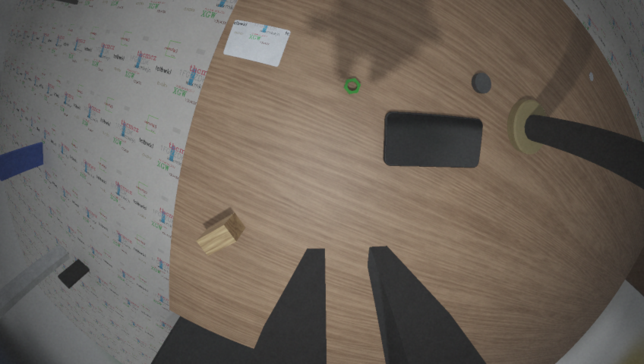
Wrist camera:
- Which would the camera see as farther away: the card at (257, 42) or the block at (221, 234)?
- The block
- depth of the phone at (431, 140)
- Around 30.8 centimetres
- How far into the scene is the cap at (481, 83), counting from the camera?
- Around 27.5 centimetres
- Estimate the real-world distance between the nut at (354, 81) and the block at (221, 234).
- Around 28.2 centimetres
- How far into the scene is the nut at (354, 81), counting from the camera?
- Around 28.9 centimetres
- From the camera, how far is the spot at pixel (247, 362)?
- Around 97.9 centimetres
